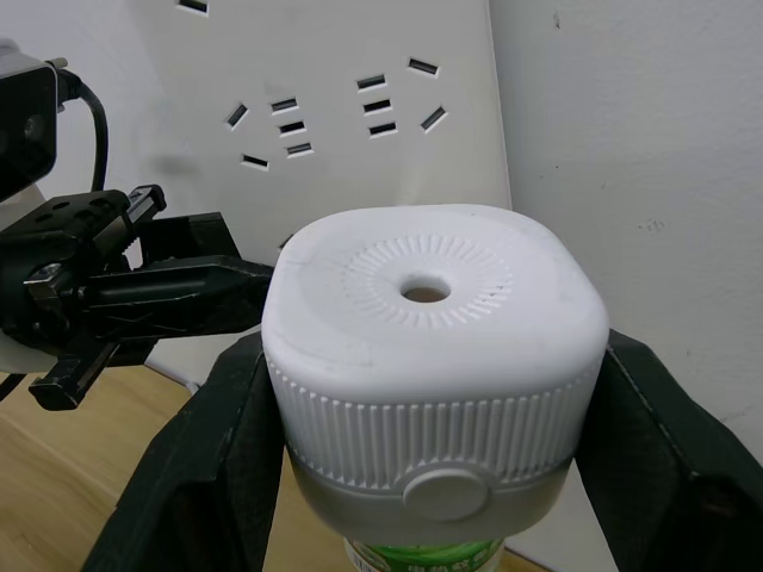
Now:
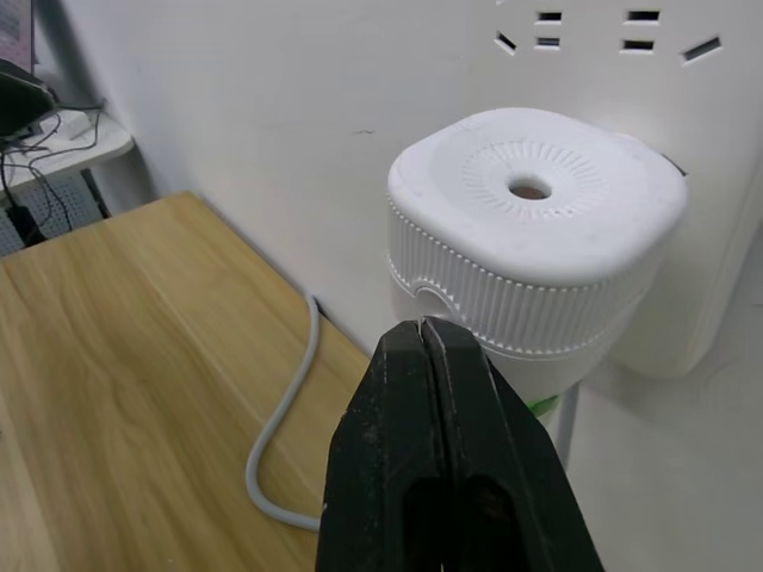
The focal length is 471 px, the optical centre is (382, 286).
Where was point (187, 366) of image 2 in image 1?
[68, 500]
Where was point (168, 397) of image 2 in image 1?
[51, 542]
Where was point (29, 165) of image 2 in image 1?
out of view
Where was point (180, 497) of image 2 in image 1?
out of view
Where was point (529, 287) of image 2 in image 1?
moved
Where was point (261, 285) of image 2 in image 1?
[134, 388]
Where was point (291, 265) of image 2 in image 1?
[160, 358]
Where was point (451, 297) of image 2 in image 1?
moved
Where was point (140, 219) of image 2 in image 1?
out of view
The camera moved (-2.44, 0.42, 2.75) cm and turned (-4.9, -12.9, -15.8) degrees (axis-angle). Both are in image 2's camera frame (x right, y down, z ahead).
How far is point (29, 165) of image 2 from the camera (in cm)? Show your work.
In image 1: out of view, so can't triangulate
Estimated depth ≈ 71.7 cm
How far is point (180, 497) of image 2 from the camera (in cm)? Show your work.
In image 1: out of view, so can't triangulate
Estimated depth ≈ 30.9 cm
